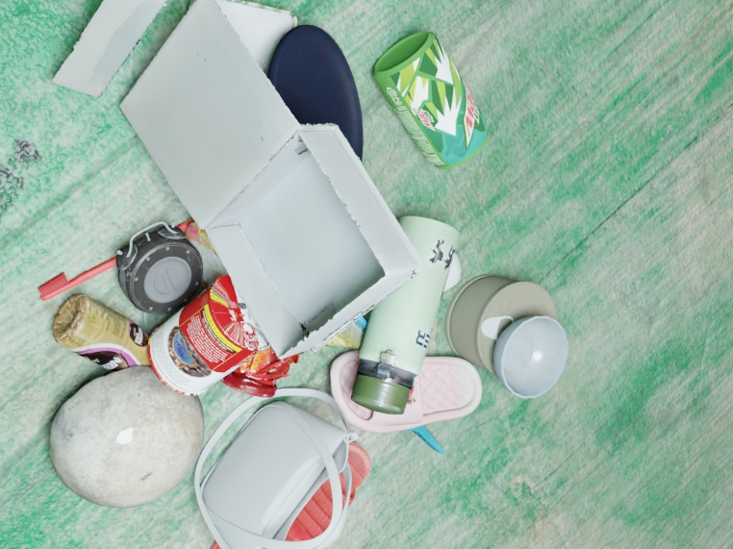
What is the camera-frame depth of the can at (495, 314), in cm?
116.2
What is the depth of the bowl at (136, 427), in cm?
95.5
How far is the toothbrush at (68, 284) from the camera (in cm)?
95.7
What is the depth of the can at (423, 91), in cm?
103.5
